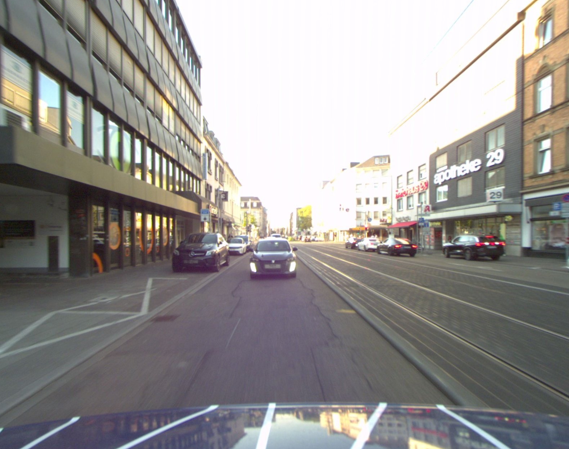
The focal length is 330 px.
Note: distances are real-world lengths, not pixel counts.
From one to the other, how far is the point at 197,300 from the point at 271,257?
169 inches

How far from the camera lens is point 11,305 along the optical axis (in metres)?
7.59

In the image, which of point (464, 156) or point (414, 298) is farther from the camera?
point (464, 156)

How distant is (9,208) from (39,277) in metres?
2.76

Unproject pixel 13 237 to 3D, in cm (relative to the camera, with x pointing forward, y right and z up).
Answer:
(1132, -973, -49)

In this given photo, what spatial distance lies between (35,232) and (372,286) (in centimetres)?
1180

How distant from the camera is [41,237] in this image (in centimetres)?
1137

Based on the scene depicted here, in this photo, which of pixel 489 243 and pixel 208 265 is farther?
pixel 489 243

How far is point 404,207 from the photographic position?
141ft

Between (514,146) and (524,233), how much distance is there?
19.7ft

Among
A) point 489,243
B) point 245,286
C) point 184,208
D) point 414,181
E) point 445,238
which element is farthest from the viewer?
point 414,181

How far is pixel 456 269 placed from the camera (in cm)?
1601

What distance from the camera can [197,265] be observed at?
13158 millimetres

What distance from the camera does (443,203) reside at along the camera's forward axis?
32.9 m

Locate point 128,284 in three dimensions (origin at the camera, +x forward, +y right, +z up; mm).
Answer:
(11003, -5408, -2079)

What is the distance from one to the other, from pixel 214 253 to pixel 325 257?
1129 centimetres

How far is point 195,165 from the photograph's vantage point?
27.1 metres

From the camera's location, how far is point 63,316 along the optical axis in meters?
6.72

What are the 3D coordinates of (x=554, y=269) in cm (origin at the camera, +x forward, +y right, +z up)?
(1638, 1306, -223)

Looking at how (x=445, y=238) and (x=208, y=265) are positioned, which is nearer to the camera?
(x=208, y=265)

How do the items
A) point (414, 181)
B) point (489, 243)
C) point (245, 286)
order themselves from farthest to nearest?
point (414, 181) > point (489, 243) > point (245, 286)

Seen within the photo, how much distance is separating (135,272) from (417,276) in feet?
38.4

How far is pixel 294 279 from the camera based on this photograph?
40.3ft
